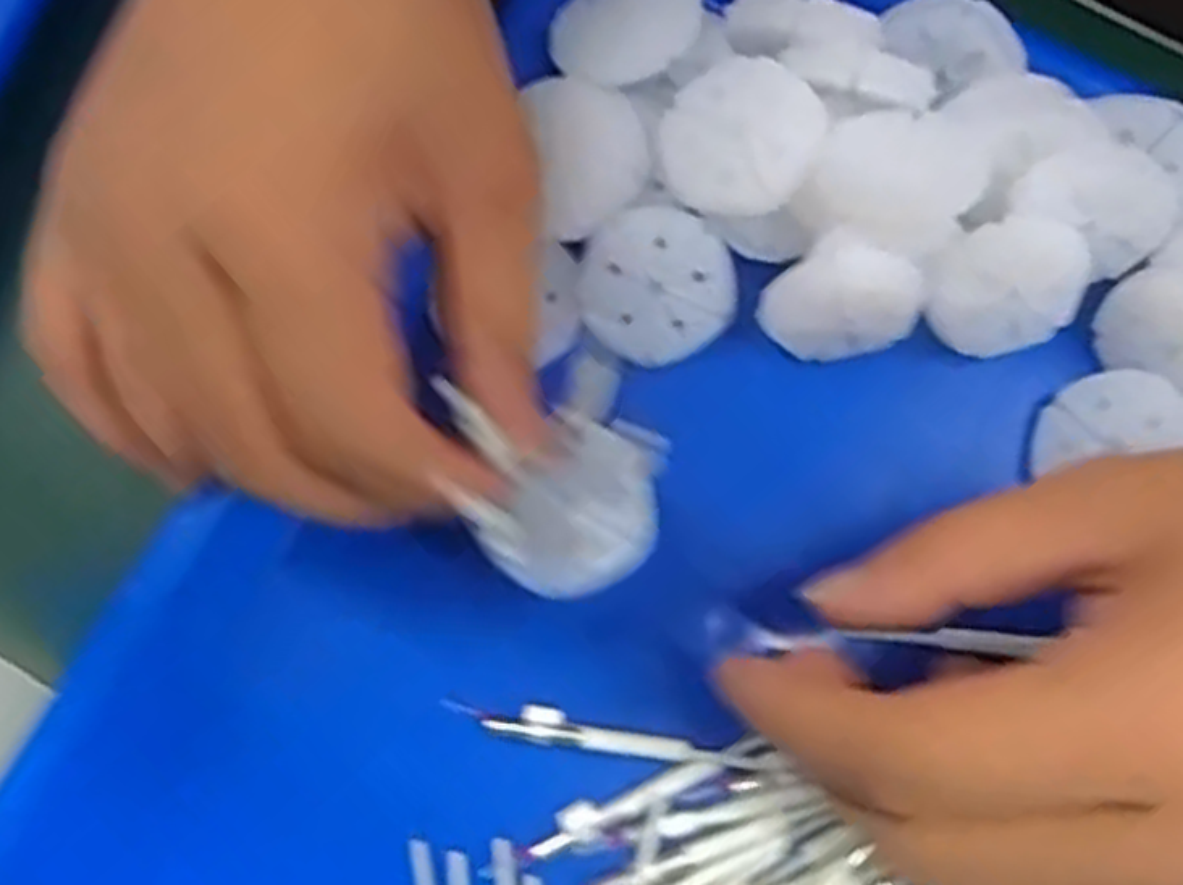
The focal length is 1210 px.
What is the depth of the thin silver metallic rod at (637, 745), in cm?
29.0
